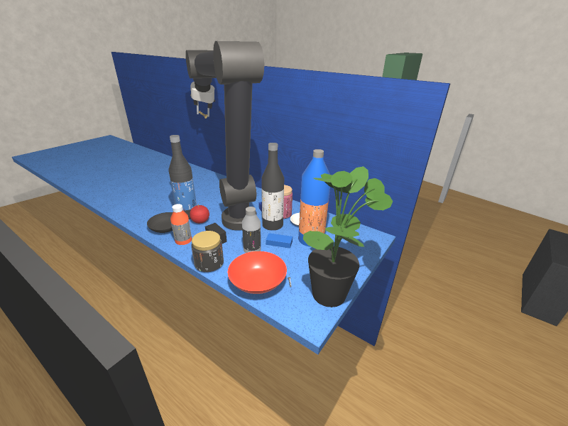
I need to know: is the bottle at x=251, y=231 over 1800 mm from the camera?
No

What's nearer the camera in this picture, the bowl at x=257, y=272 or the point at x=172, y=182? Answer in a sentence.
Pretty sure it's the bowl at x=257, y=272.

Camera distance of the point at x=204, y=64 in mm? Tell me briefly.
Looks like 941 mm.

